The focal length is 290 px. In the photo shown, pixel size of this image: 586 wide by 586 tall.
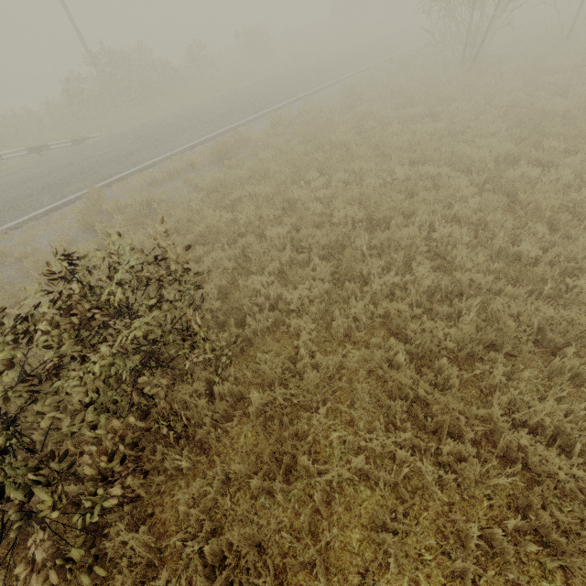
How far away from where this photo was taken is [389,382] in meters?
3.28

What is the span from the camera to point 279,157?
32.1 ft

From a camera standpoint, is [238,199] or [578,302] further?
[238,199]

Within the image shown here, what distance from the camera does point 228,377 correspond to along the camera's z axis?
4152 millimetres

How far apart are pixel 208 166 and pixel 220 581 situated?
1073cm

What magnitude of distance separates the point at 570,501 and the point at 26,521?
5.33m

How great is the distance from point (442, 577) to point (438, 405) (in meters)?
1.45

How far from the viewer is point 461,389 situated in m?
3.67

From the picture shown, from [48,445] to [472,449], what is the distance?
5.00 meters

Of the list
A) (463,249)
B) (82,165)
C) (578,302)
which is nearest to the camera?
(578,302)

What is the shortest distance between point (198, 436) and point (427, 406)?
9.01 ft

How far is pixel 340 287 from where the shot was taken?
5195 millimetres

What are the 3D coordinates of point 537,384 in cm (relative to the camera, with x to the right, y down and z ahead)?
(298, 111, 357)

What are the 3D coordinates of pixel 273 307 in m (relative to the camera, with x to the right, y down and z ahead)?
(-0.34, 0.25, 5.09)

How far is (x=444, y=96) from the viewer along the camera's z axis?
35.1 feet

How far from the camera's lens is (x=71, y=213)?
9.18 meters

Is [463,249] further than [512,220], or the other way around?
[512,220]

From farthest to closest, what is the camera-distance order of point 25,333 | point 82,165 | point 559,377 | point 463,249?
point 82,165, point 463,249, point 559,377, point 25,333

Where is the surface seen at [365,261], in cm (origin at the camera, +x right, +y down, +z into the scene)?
(122, -53, 489)

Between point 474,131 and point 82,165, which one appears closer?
point 474,131

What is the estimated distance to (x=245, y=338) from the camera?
4574 millimetres

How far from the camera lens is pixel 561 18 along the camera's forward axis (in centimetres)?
1828
